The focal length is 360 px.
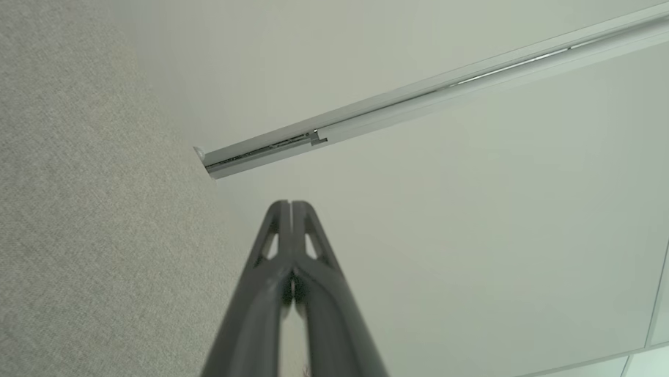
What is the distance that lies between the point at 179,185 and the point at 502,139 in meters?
0.702

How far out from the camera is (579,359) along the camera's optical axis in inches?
50.28

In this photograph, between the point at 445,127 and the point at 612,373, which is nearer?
the point at 445,127

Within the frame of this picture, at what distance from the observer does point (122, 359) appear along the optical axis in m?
0.204

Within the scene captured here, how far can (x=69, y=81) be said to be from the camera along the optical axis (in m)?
0.230

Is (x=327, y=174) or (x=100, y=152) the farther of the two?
(x=327, y=174)

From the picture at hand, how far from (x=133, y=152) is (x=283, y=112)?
19.02 inches

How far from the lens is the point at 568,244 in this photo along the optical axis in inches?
38.96

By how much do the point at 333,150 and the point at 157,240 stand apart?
0.545 meters

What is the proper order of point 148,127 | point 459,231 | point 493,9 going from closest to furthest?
point 148,127
point 493,9
point 459,231

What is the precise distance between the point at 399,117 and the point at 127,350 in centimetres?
65.9

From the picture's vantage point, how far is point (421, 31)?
0.683 meters

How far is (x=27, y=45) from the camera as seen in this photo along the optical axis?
0.659 feet

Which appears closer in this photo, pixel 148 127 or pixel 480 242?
pixel 148 127

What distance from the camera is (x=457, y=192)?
0.874 metres

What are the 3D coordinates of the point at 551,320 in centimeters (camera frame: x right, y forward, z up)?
(66.1, 115.3, -40.2)

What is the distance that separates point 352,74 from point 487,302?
0.782 meters

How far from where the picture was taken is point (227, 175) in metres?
0.796

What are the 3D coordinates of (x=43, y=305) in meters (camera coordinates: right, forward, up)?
(-0.145, 0.165, -0.059)

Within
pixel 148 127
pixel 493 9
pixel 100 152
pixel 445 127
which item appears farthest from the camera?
pixel 445 127

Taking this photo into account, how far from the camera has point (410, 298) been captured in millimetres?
1051

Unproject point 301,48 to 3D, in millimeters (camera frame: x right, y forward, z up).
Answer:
(-62, 676, 266)

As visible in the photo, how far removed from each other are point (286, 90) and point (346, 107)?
0.421 feet
